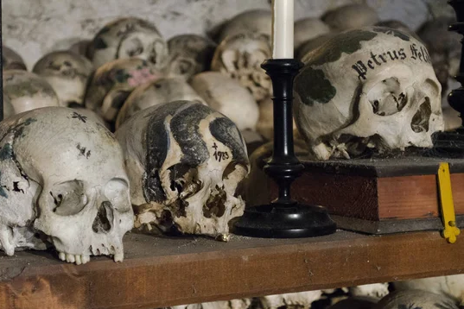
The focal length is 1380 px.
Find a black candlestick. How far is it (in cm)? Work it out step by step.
Position in the image: (283, 171)
Edges: (282, 60), (285, 236)
Apparent span = sqrt((285 - 282)**2 + (236 - 60)**2) = 176 px
Real span ~ 19.2 cm
Depth = focal length * real span / apparent span = 1380 * 19.2 / 176 = 150.5 cm
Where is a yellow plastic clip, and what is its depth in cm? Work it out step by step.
Position in the image: (447, 204)
Edges: (442, 163), (452, 243)
Apparent span = sqrt((452 - 442)**2 + (243 - 163)**2) = 81 px
Real span ~ 9.1 cm
Depth = focal length * real span / apparent span = 1380 * 9.1 / 81 = 155.0 cm
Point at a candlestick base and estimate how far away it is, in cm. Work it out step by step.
Position in the image: (285, 221)
Edges: (236, 223), (333, 221)
Apparent span = sqrt((333 - 236)**2 + (223 - 221)**2) = 97 px
Real span ~ 10.5 cm
Depth = focal length * real span / apparent span = 1380 * 10.5 / 97 = 149.4 cm
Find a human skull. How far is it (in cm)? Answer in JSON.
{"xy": [53, 185], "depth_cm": 134.9}
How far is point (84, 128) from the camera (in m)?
1.380
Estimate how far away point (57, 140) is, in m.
1.356
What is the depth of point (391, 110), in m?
1.574
